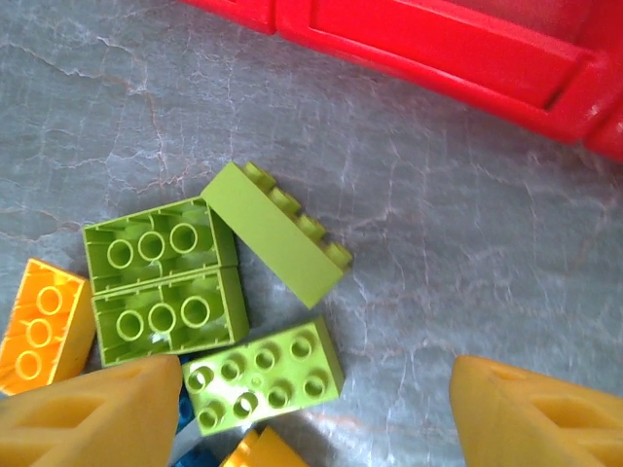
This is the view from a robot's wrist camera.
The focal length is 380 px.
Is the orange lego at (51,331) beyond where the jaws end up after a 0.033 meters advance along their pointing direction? Yep.
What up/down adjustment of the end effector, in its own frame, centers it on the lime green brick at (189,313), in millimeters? Down by 31 millimeters.
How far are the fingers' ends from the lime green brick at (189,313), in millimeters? 89 millimeters.
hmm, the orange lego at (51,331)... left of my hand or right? Left.
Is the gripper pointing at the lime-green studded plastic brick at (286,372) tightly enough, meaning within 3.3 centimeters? Nope.
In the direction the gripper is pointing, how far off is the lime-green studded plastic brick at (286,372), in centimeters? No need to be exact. 5 centimeters.
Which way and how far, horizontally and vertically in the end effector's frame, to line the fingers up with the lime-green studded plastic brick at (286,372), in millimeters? Left by 12 millimeters and down by 48 millimeters.
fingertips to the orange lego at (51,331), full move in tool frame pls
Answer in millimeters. Left by 123 millimeters, down by 46 millimeters and forward by 68 millimeters.
